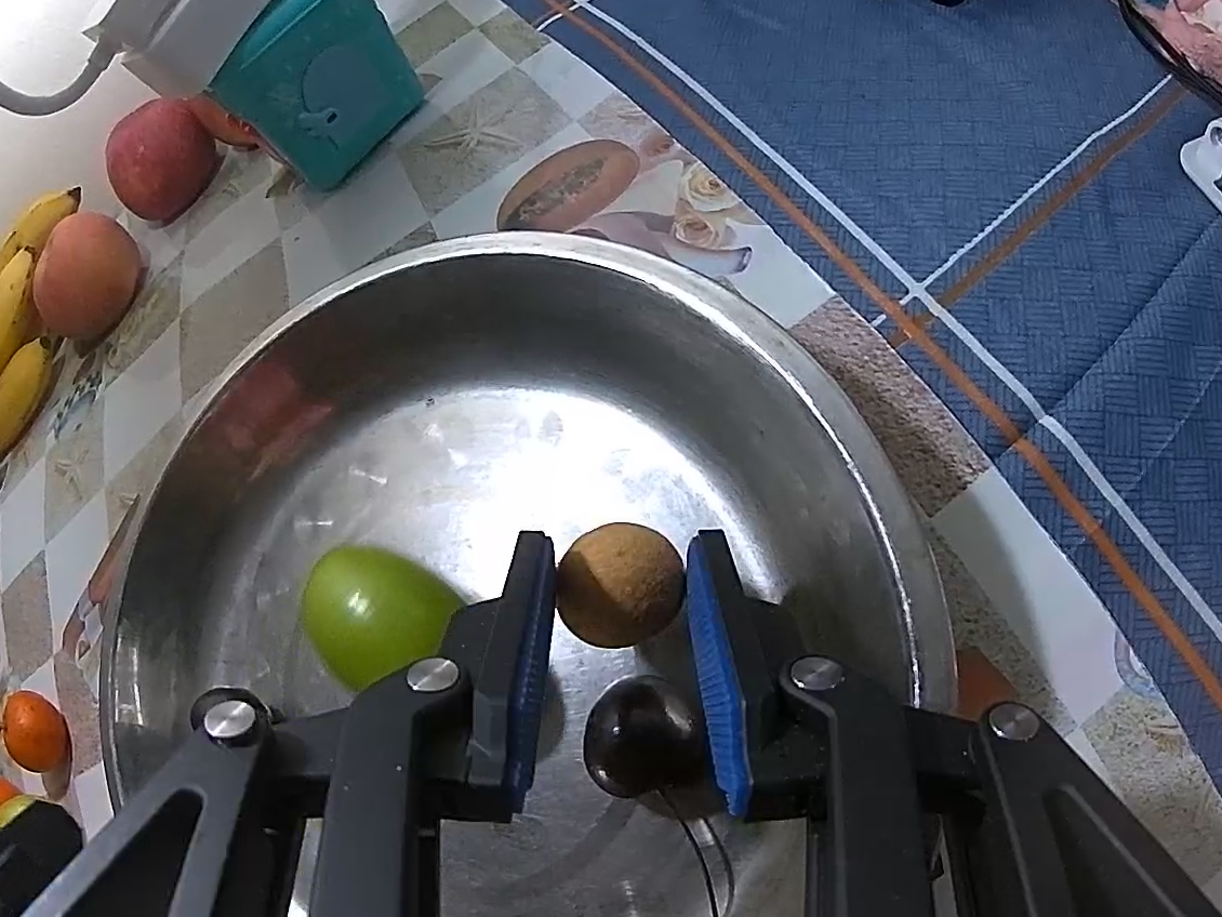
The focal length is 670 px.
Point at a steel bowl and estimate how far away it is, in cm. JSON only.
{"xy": [834, 396], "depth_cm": 12.5}
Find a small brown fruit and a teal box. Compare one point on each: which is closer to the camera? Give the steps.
Small brown fruit: at (622, 584), depth ≈ 12.4 cm
Teal box: at (318, 88), depth ≈ 23.8 cm
Compare the depths: 12.4 < 23.8
Answer: small brown fruit
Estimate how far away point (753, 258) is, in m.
0.18
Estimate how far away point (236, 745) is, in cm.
6.0
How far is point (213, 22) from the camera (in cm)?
18.7
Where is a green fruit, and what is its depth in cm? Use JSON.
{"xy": [369, 616], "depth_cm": 13.5}
